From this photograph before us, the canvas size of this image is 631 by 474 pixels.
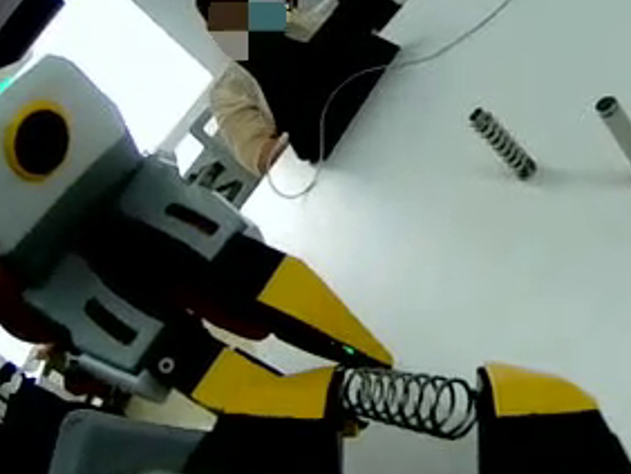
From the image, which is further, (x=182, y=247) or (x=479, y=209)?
(x=479, y=209)

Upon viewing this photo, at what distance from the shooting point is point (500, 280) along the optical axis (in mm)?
255

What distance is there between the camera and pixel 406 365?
27.9cm

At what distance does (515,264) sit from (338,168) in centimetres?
34.0

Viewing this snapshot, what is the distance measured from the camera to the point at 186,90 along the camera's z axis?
4260 mm

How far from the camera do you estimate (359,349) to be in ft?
0.451

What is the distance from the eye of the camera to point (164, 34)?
4.113 metres

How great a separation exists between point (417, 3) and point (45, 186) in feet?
2.608

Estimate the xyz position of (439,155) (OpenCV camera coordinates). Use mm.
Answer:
(107, -70, 393)

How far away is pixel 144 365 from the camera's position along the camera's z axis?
141 millimetres

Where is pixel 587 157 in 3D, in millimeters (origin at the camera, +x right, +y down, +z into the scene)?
(162, -44, 246)

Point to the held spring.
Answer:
(408, 401)

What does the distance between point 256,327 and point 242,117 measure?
3.345ft

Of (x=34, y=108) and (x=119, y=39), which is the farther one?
(x=119, y=39)

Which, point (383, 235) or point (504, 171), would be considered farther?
point (383, 235)

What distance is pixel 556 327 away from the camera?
0.674ft

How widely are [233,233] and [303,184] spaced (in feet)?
1.574

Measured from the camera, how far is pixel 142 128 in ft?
13.782
